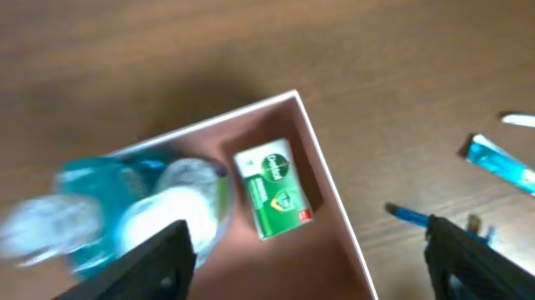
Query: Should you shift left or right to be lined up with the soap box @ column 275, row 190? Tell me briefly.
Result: Hmm, left.
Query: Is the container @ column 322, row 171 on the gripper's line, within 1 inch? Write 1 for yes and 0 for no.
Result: 0
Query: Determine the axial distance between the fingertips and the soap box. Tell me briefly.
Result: Approximately 7.3 inches.
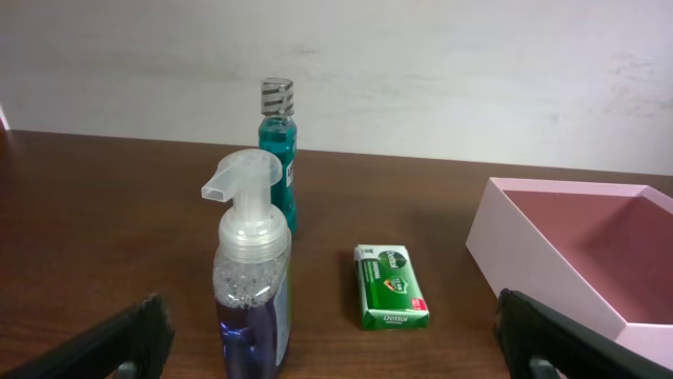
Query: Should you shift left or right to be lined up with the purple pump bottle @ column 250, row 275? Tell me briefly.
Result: Hmm, left.
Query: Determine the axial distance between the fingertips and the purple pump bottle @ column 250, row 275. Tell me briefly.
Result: Approximately 3.2 inches.
